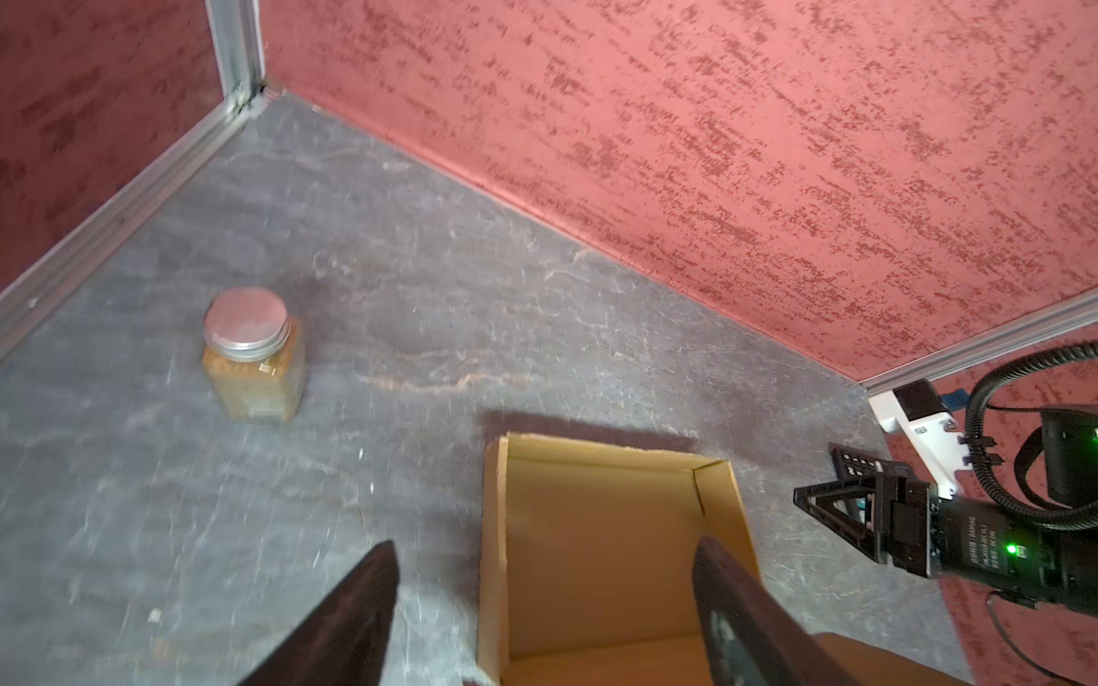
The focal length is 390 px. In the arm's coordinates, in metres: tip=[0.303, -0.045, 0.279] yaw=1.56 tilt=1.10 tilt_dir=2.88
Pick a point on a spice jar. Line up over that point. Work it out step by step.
Spice jar: at (253, 358)
Where the gripper would land: (390, 596)
Gap right in the picture ≈ -0.116 m
Gap up in the picture ≈ 0.115 m
Picture right, in the arm's axes = (cos(yaw), sin(yaw)) = (cos(1.56), sin(1.56)) = (0.011, 1.000)
Picture up, in the arm's axes = (-sin(yaw), cos(yaw)) = (-1.000, 0.011)
Move = gap right × picture right + gap up × picture up = -0.116 × (0.011, 1.000) + 0.115 × (-1.000, 0.011) = (-0.116, -0.115) m
New position = tip + move = (0.303, -0.045) + (-0.116, -0.115) = (0.187, -0.160) m
Distance to move = √((-0.116)² + (-0.115)²) = 0.163 m
Lined up before moving (within 0.02 m)? 0.163 ≥ 0.02, so no
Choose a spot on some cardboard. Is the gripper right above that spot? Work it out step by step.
Cardboard: at (600, 515)
Where the gripper would land: (390, 596)
Gap right in the picture ≈ 0.198 m
Gap up in the picture ≈ 0.067 m
Picture right, in the arm's axes = (cos(yaw), sin(yaw)) = (cos(1.56), sin(1.56)) = (0.011, 1.000)
Picture up, in the arm's axes = (-sin(yaw), cos(yaw)) = (-1.000, 0.011)
Move = gap right × picture right + gap up × picture up = 0.198 × (0.011, 1.000) + 0.067 × (-1.000, 0.011) = (-0.065, 0.199) m
New position = tip + move = (0.303, -0.045) + (-0.065, 0.199) = (0.238, 0.154) m
Distance to move = √((-0.065)² + 0.199²) = 0.209 m
Lined up (within 0.02 m)? 0.209 ≥ 0.02, so no
